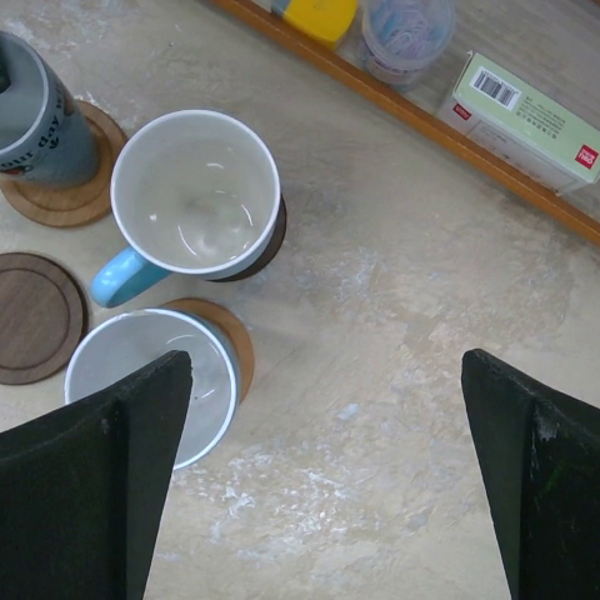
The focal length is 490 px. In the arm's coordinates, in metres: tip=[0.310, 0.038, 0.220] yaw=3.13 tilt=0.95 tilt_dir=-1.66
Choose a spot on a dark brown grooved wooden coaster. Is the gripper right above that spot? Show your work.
Dark brown grooved wooden coaster: pixel (16, 311)
Where the gripper would land: (298, 344)
Offset right in the image ≈ -0.192 m
Offset up in the image ≈ 0.023 m
Image right, in the arm's axes = (cos(yaw), sin(yaw)) = (cos(3.13), sin(3.13)) = (-1.000, 0.012)
Image up, in the arm's axes = (-sin(yaw), cos(yaw)) = (-0.012, -1.000)
Move = offset right × image right + offset up × image up = -0.192 × (-1.000, 0.012) + 0.023 × (-0.012, -1.000) = (0.192, -0.025) m
New position = tip + move = (0.310, 0.038) + (0.192, -0.025) = (0.502, 0.013) m
Distance to move = √(0.192² + (-0.025)²) = 0.194 m
Lined up (within 0.02 m)? 0.194 ≥ 0.02, so no
